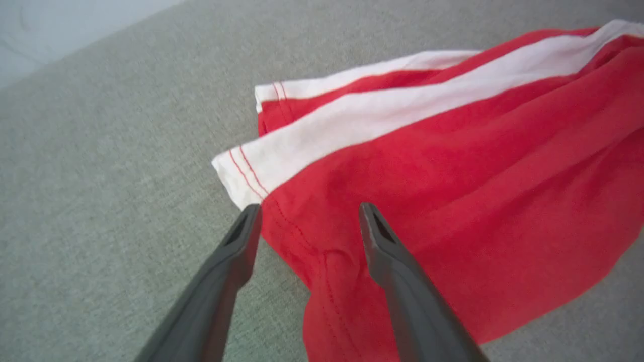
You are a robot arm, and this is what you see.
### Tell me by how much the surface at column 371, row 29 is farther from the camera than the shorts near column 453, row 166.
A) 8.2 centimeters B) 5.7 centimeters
B) 5.7 centimeters

